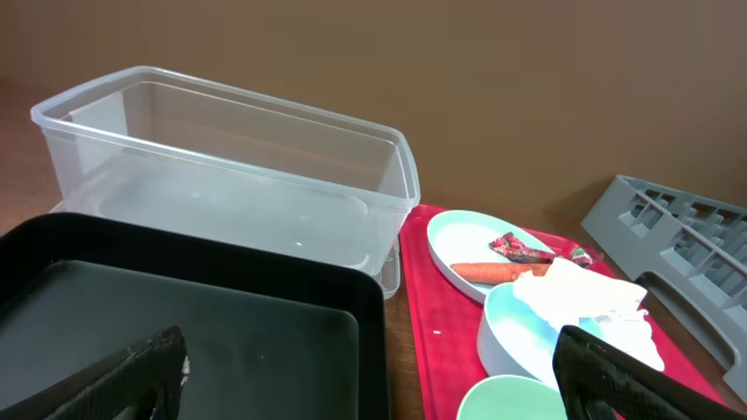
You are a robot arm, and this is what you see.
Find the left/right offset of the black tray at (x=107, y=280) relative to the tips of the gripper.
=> 206 mm left.
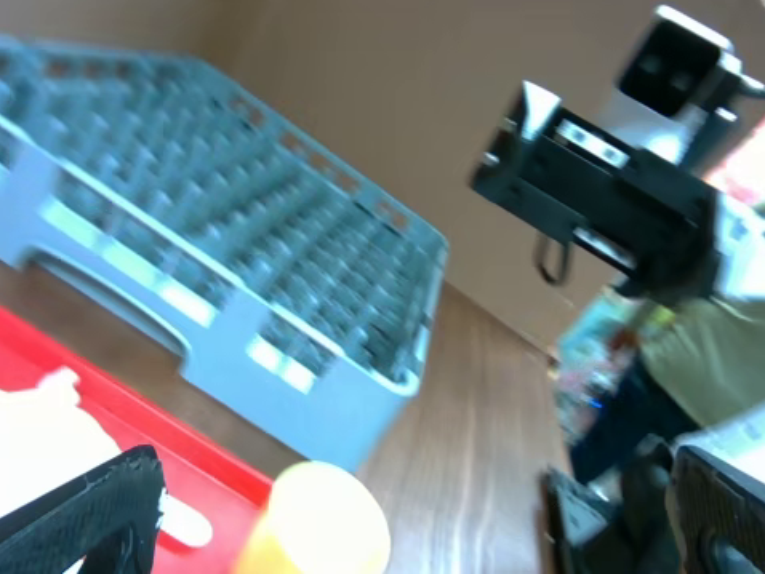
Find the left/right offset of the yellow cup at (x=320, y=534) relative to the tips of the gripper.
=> 54 mm left.
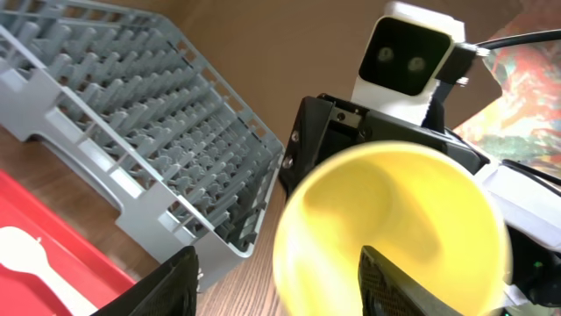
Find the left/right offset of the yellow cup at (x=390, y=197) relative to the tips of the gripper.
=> 51 mm right.
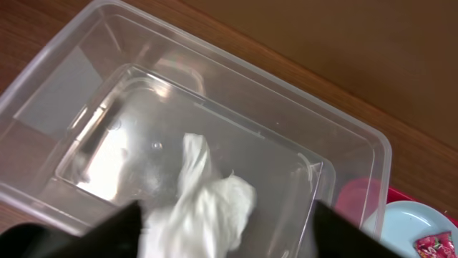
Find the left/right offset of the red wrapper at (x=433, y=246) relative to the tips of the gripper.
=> 269 mm right.
